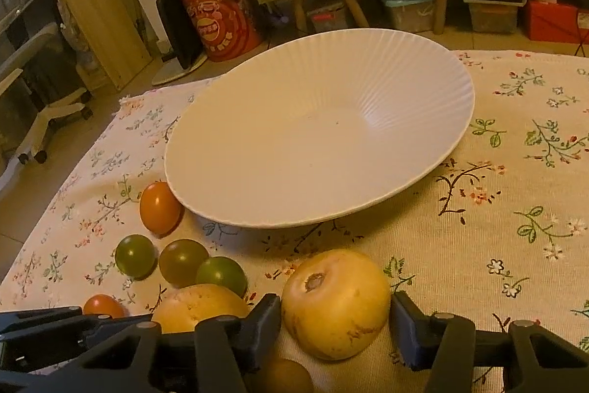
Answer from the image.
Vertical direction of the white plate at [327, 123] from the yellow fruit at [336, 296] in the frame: up
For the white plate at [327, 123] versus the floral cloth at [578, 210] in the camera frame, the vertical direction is up.
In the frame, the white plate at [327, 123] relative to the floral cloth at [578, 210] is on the left.
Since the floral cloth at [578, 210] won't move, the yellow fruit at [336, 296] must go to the right in the image to meet it.
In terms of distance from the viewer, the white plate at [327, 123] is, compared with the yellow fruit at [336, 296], farther.
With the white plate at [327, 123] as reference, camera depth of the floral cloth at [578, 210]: closer.
